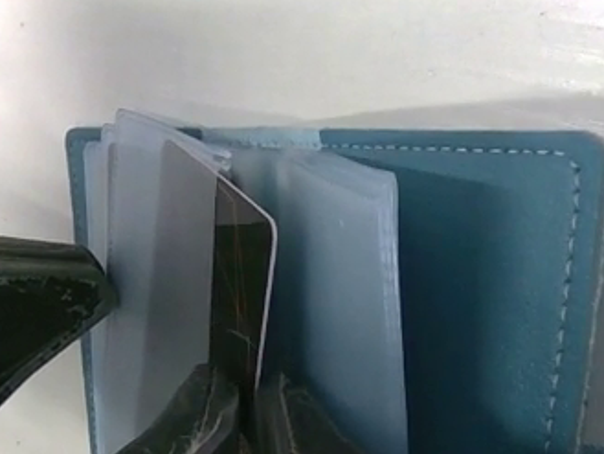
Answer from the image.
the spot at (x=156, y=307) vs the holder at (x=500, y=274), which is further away In terms of distance to the camera, between the spot at (x=156, y=307) and the holder at (x=500, y=274) the larger belongs to the spot at (x=156, y=307).
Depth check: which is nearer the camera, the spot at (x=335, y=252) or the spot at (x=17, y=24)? Of the spot at (x=335, y=252) and the spot at (x=17, y=24), the one in front from the camera's view is the spot at (x=335, y=252).
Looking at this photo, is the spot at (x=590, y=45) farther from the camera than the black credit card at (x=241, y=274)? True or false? false
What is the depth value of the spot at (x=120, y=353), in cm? From the lens, the spot at (x=120, y=353) is about 19.3 centimetres away.
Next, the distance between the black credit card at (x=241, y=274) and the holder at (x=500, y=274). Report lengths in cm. The holder at (x=500, y=274) lies at a distance from the black credit card at (x=241, y=274) of about 4.6 centimetres.
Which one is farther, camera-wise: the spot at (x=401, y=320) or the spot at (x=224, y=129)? In terms of distance to the camera, between the spot at (x=401, y=320) and the spot at (x=224, y=129) the larger belongs to the spot at (x=224, y=129).
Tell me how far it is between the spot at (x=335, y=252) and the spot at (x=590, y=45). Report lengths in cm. In the real scene, the spot at (x=335, y=252) and the spot at (x=590, y=45) are separated by 4.9 centimetres, point to point.
